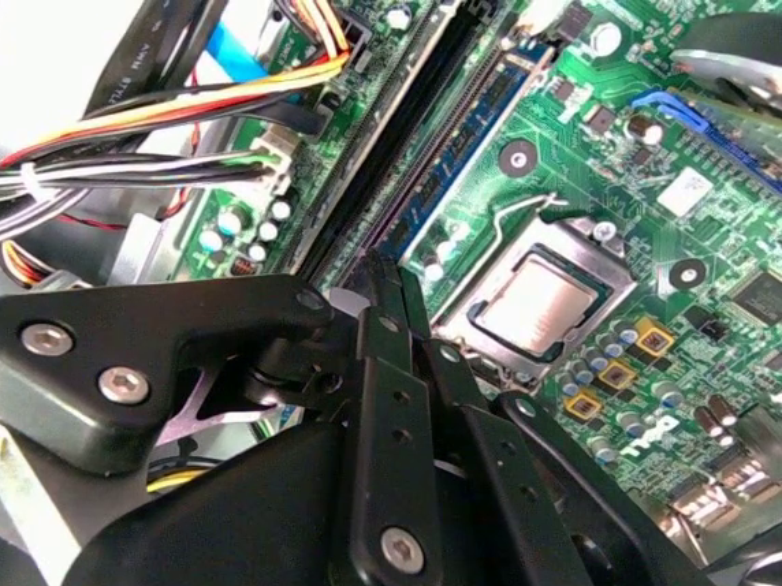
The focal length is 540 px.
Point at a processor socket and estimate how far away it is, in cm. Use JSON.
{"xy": [528, 310], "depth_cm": 19.4}
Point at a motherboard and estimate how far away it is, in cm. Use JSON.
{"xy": [577, 198], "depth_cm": 17.7}
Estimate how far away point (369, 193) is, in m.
0.180
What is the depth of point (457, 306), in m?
0.198
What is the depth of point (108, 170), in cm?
13.0
